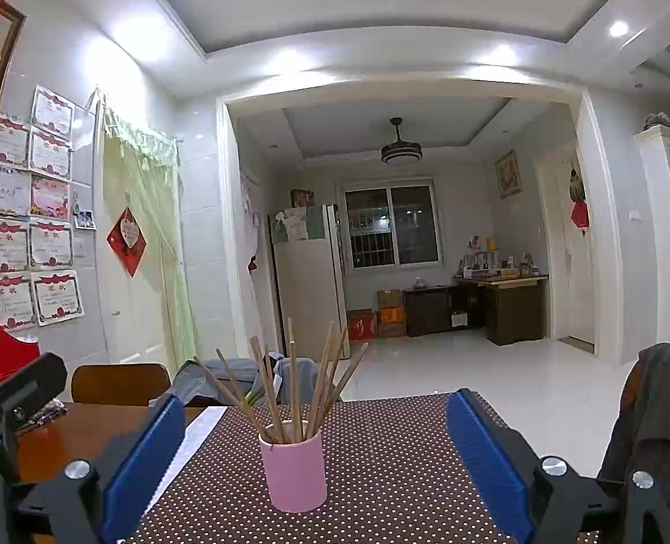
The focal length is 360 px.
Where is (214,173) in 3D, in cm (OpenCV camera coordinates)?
(-84.0, -71.2, 239.4)

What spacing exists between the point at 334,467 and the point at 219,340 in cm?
207.1

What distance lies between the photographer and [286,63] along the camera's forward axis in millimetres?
2205

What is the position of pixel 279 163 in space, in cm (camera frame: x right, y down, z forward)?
(-67.2, -136.7, 434.7)

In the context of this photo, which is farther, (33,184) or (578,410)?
(578,410)

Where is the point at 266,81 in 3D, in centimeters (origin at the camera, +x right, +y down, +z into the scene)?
(-47.5, -140.4, 235.1)

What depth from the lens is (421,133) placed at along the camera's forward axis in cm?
395.5

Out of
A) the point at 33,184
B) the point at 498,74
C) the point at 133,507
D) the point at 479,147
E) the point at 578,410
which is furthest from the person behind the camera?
the point at 479,147

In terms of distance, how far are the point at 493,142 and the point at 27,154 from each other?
4.41 meters

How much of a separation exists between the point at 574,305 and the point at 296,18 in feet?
11.26

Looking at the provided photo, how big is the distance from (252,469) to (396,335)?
4.17 m

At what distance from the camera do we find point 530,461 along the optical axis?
0.232 feet

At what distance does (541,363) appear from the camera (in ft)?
8.87

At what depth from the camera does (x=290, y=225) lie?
3813 mm

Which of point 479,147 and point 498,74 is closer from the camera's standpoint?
point 498,74

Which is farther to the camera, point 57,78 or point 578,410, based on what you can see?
point 578,410

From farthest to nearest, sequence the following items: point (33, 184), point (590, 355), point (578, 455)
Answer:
point (590, 355) > point (578, 455) > point (33, 184)

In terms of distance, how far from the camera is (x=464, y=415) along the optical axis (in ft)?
0.32

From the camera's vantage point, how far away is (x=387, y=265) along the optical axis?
4.77 metres

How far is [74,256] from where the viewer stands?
48.80 inches

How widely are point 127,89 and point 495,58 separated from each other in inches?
97.65

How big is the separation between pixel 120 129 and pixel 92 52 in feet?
1.62

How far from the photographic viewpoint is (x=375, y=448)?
1.848ft
